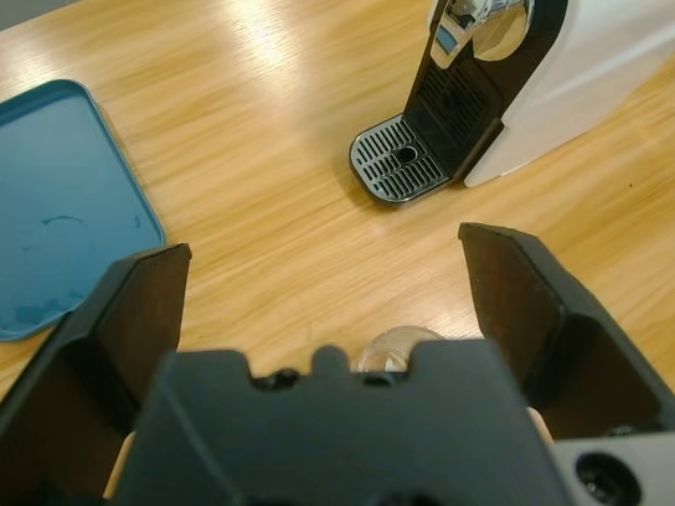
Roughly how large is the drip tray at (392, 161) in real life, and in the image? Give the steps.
Physical span ≈ 8.0 cm
Opposite edges: (371, 129), (416, 196)
Apparent span = sqrt((416 - 371)^2 + (196 - 129)^2) = 81 px
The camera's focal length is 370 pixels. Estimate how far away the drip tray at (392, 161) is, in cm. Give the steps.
Depth = focal length * physical span / apparent span = 370 * 8.0 / 81 = 36.5 cm
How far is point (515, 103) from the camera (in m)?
0.247
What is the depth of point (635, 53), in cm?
25.7
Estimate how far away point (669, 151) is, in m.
0.396
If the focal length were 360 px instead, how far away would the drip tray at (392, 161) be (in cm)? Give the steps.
Depth = focal length * physical span / apparent span = 360 * 8.0 / 81 = 35.6 cm
